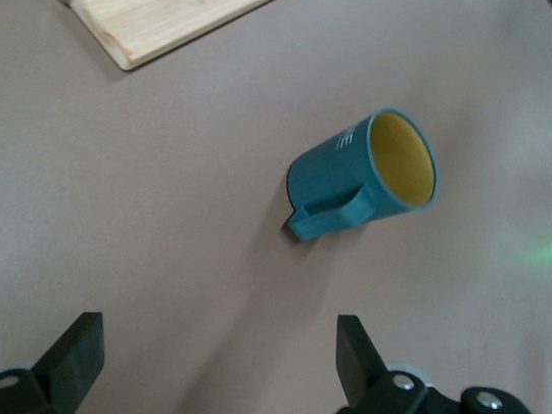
Query: What's the camera depth reading for the cup at <366, 175> in inches? Answer in a sentence.
Result: I'd estimate 10.7 inches.
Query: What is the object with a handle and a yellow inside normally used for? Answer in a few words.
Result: Drinking hot beverages
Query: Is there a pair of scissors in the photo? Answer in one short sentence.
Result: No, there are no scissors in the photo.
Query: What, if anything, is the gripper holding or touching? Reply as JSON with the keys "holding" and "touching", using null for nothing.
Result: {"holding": null, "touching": null}
